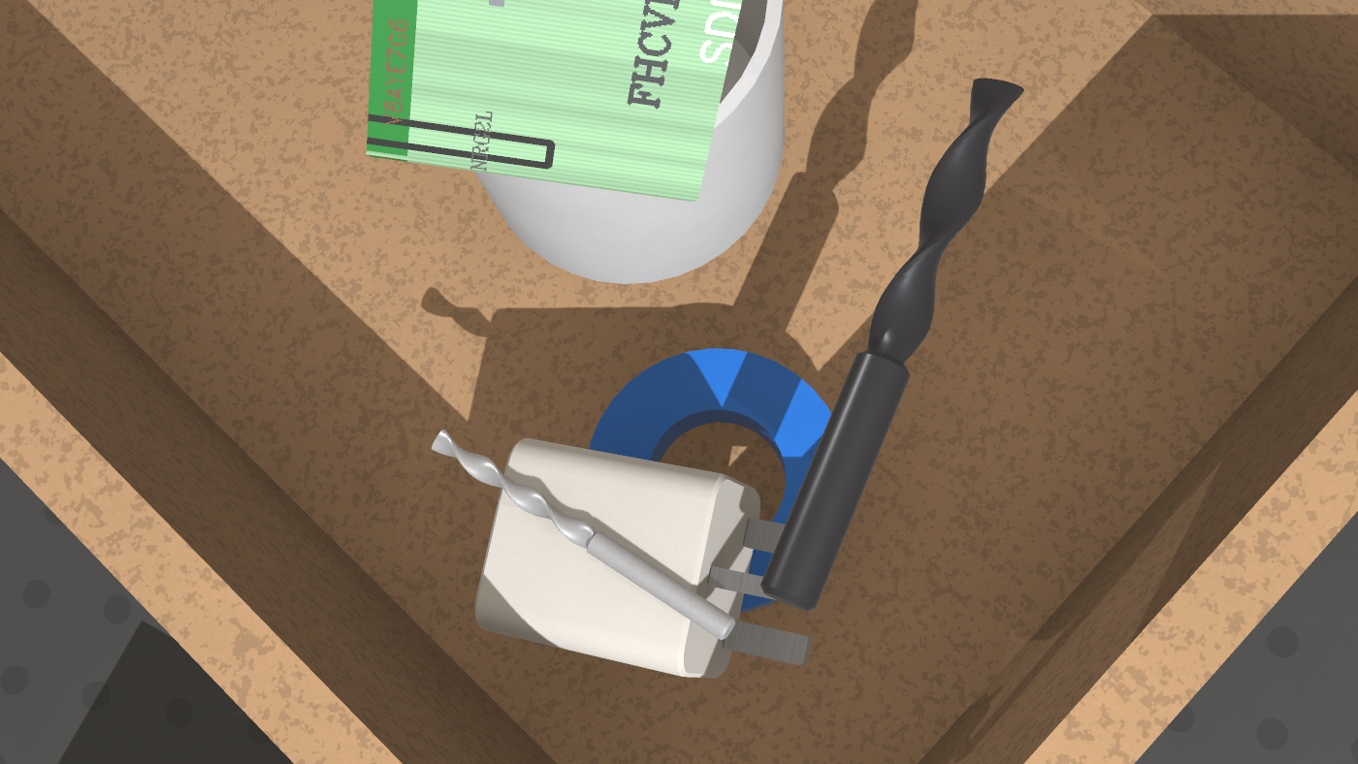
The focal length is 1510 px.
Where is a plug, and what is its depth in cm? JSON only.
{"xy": [651, 525], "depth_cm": 30.5}
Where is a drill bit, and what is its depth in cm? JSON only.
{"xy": [596, 543], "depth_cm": 30.2}
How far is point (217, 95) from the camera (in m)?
0.394
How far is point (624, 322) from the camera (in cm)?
37.5
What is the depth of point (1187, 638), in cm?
23.8
